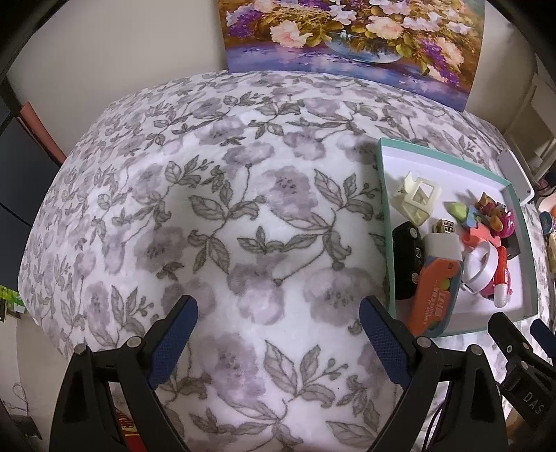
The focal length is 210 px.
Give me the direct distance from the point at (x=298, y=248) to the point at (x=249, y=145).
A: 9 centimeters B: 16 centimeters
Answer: B: 16 centimeters
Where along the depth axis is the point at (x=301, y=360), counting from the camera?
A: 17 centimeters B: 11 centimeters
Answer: A: 17 centimeters
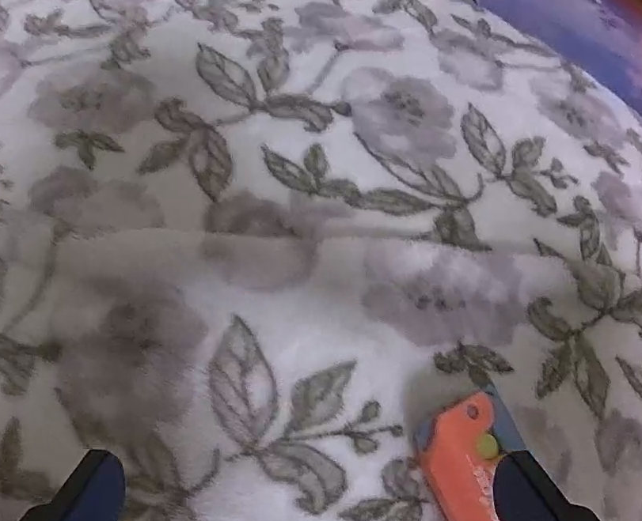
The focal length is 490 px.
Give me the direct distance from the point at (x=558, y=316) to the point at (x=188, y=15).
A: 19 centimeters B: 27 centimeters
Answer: B: 27 centimeters
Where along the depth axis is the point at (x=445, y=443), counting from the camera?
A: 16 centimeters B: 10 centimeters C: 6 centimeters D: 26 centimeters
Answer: A: 16 centimeters
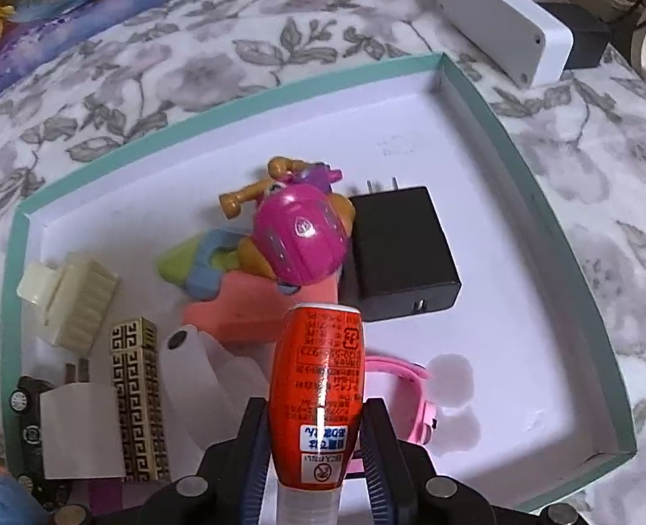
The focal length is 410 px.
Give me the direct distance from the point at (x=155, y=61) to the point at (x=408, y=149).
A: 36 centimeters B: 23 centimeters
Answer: B: 23 centimeters
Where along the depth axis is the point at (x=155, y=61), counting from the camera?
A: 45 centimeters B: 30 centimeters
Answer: B: 30 centimeters
